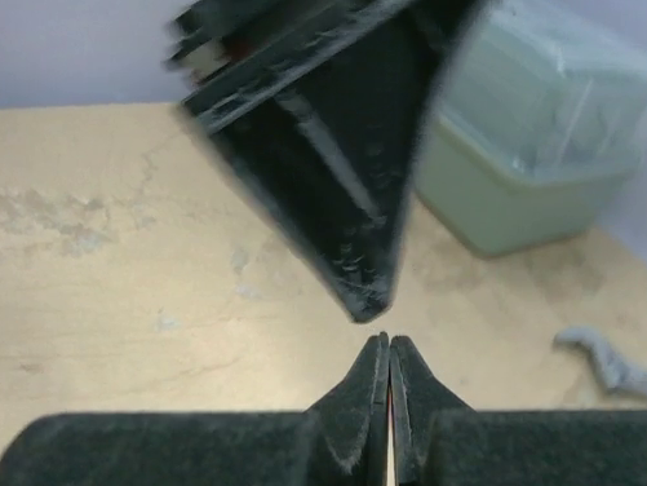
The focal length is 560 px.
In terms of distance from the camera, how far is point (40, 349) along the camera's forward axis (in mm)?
404

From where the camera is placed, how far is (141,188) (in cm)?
56.0

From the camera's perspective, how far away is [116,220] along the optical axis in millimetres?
518

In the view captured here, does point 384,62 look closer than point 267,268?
Yes

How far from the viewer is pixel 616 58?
0.492m

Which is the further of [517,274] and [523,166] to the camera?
[517,274]

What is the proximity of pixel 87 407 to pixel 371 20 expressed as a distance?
330 mm

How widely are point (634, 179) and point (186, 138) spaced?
21.06 inches

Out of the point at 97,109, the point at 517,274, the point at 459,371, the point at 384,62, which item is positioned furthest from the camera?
the point at 97,109

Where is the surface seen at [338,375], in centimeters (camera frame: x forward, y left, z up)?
(42.6, -1.3, -9.9)

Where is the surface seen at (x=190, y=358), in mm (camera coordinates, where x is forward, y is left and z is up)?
(417, 93, -82)

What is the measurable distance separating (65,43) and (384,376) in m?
0.648

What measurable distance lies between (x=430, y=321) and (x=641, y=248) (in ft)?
1.099

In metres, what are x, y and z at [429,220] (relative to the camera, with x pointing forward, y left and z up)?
(0.607, -0.117, 0.025)

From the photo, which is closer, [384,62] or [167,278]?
[384,62]

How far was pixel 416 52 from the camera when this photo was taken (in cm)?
14.6

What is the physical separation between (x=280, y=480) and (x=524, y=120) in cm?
49.8

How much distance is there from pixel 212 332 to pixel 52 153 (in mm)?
273

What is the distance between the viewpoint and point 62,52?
0.637 m

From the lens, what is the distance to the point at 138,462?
1.35 inches

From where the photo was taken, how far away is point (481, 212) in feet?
1.774

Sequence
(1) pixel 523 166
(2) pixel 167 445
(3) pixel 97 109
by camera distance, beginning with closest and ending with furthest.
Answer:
(2) pixel 167 445
(1) pixel 523 166
(3) pixel 97 109

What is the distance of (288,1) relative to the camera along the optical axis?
13.9cm
